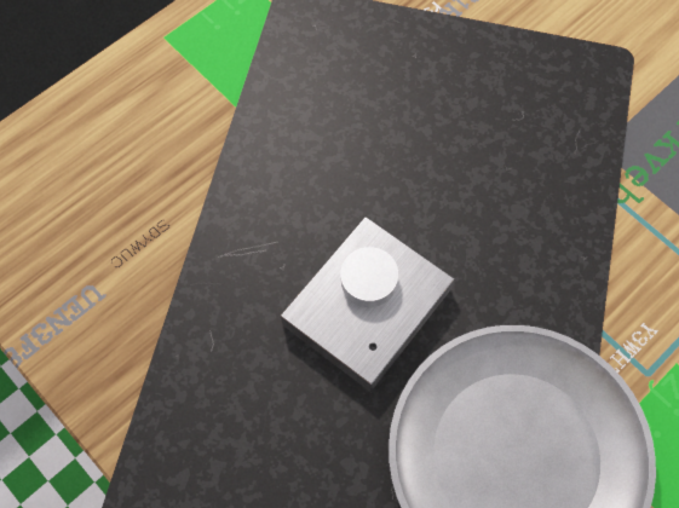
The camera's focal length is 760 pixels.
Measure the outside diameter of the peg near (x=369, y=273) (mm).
33 mm.
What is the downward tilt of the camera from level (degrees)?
66°.
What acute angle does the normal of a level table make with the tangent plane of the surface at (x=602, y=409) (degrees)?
68°.
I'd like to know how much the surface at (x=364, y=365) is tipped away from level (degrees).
0°.
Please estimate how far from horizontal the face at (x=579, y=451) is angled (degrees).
0°.
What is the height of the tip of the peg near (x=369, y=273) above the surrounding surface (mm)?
11 mm.
